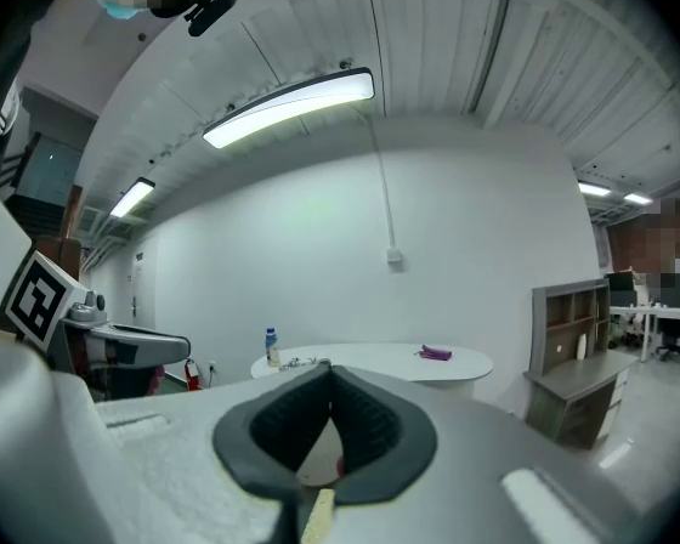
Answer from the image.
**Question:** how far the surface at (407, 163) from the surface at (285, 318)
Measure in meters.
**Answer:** About 1.66 m, straight-line.

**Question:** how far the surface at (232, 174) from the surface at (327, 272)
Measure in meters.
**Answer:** About 1.72 m, straight-line.

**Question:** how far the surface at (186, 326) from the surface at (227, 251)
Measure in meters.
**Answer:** About 1.16 m, straight-line.

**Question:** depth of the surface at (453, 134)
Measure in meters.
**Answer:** The surface at (453, 134) sits about 1.29 m away.

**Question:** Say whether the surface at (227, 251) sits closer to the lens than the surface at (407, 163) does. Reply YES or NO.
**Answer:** NO.

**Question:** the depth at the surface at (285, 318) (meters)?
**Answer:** 1.47 m from the camera.

